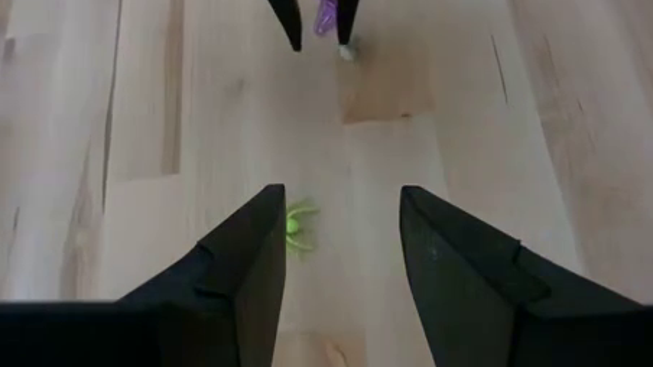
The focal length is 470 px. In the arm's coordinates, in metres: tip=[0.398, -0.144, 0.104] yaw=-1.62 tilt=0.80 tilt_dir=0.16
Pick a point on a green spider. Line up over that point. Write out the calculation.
Green spider: at (298, 227)
Where the gripper would land: (377, 266)
Gap right in the image ~ -0.035 m
Gap up in the image ~ 0.019 m
Image right, in the arm's axes = (cos(yaw), sin(yaw)) = (cos(-1.62), sin(-1.62)) = (-0.049, -0.999)
Image up, in the arm's axes = (-sin(yaw), cos(yaw)) = (0.999, -0.049)
Move = gap right * image right + gap up * image up = -0.035 * (-0.049, -0.999) + 0.019 * (0.999, -0.049) = (0.021, 0.034) m
Goal = tip + move = (0.398, -0.144) + (0.021, 0.034) = (0.419, -0.110) m
Distance to move = sqrt(0.021**2 + 0.034**2) = 0.040 m
Lined up to begin with (within 0.02 m)? 0.040 >= 0.02, so no
